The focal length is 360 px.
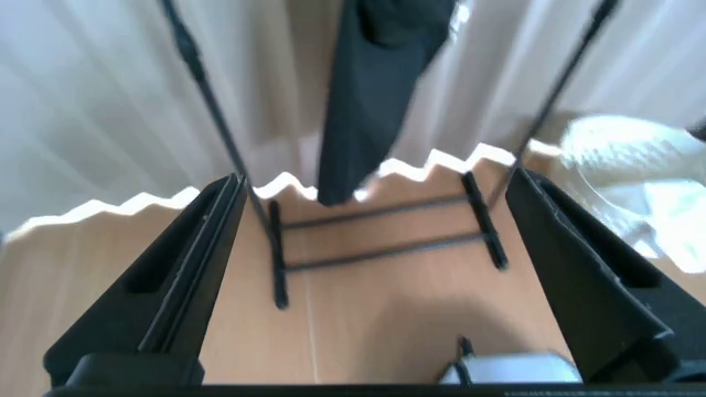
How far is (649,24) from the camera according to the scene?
3.376 feet

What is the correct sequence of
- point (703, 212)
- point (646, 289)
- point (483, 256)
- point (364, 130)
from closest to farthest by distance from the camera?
point (646, 289) < point (364, 130) < point (703, 212) < point (483, 256)

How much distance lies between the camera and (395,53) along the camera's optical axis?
1.879ft

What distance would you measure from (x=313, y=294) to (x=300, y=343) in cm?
16.3

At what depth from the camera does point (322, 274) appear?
50.15 inches

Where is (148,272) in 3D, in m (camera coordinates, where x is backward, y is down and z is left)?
(-0.152, 0.031, 0.085)

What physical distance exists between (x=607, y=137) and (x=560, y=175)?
28.1cm

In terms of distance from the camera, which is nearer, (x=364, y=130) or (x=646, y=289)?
(x=646, y=289)

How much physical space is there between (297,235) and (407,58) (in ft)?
2.902

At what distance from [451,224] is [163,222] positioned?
1.123 m

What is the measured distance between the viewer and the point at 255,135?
120.3cm

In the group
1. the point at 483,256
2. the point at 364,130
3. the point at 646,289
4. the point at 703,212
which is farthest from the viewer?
the point at 483,256

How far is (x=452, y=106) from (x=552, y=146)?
57.2 cm

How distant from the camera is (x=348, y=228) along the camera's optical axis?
1372 mm

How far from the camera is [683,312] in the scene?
12.7 centimetres

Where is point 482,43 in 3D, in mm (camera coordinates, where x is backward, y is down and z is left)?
(-1032, -451, -384)

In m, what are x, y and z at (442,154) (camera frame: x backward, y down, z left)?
(-1.516, -0.190, -0.393)

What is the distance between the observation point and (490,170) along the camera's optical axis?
151.0cm

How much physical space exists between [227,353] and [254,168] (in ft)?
2.093

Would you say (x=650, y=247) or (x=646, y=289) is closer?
(x=646, y=289)

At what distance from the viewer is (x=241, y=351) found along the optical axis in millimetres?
1123

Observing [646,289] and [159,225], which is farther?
[159,225]

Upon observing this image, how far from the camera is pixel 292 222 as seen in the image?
54.80 inches
